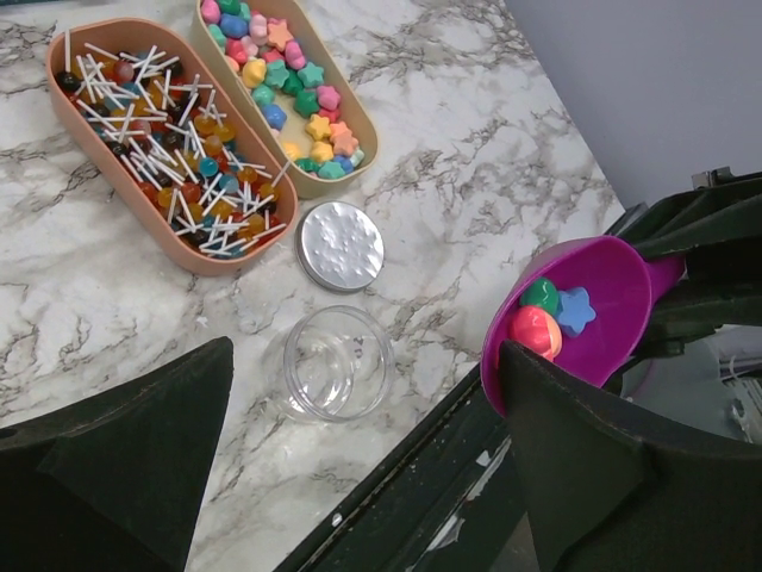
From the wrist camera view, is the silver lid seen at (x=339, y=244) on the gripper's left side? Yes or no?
Yes
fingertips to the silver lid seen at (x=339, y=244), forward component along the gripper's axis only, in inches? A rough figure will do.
8
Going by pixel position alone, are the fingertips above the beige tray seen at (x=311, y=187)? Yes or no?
No
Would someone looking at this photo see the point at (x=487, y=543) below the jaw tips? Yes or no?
Yes
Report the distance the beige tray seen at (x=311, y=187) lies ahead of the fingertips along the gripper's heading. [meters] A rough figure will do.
0.24
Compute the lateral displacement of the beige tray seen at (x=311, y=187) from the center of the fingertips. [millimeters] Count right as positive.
-55
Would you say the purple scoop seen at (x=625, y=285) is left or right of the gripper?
right
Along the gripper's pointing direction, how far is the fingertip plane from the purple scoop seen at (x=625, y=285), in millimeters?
59
